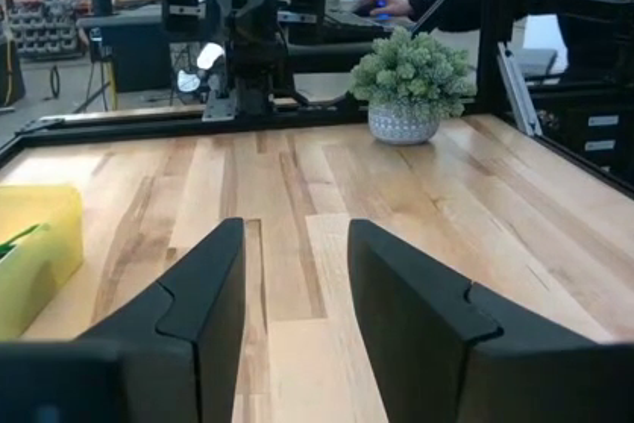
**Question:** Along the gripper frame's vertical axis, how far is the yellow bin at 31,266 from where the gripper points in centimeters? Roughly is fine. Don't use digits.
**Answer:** Down by eleven centimetres.

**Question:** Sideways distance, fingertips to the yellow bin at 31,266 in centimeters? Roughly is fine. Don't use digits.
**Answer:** Left by fifteen centimetres.

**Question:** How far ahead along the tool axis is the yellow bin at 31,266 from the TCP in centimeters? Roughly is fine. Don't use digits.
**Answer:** Sixteen centimetres.

